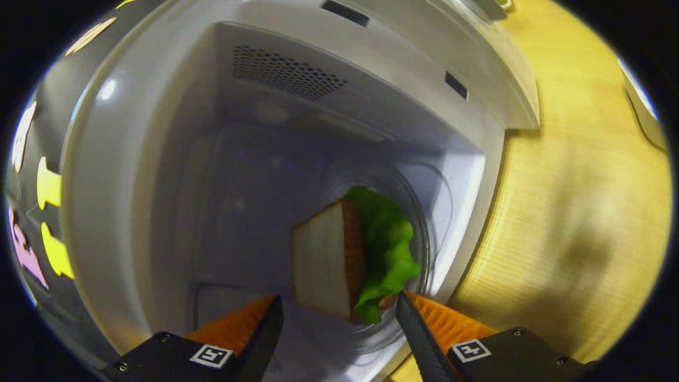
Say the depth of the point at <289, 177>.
Approximately 15.8 inches.
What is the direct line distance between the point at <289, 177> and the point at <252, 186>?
Approximately 2.8 inches.
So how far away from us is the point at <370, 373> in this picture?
Approximately 6.4 inches.
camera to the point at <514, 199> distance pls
Approximately 5.9 inches.
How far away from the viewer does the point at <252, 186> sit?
Approximately 14.6 inches.
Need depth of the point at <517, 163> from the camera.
Approximately 5.8 inches.
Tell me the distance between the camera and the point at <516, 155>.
Approximately 5.9 inches.
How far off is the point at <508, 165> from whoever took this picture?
Approximately 6.1 inches.
